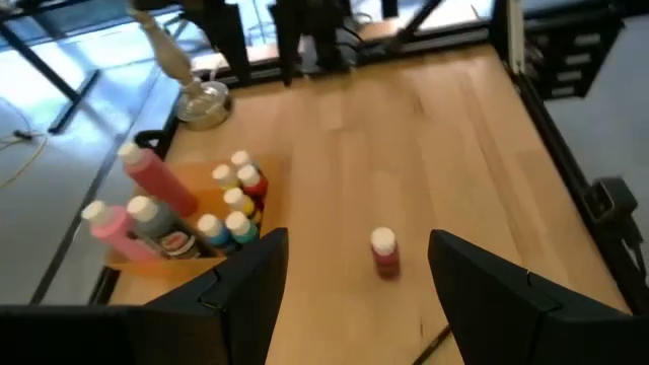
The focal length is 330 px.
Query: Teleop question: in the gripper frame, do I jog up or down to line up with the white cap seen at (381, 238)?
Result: Down.
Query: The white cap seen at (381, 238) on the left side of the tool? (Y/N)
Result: N.
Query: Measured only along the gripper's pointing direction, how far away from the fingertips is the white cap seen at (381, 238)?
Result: Roughly 24 centimetres.
